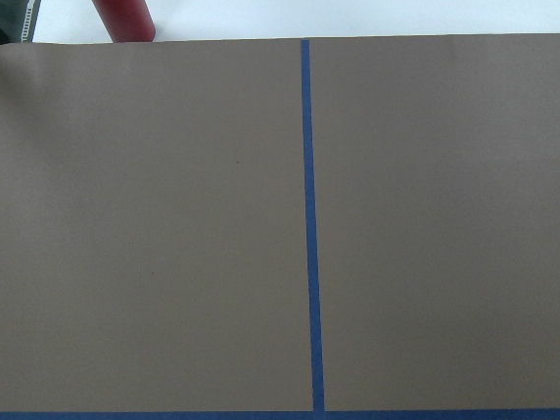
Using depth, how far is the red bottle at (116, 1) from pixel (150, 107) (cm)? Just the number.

17

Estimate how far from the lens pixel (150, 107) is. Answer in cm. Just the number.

50

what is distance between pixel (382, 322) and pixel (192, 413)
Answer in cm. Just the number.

19

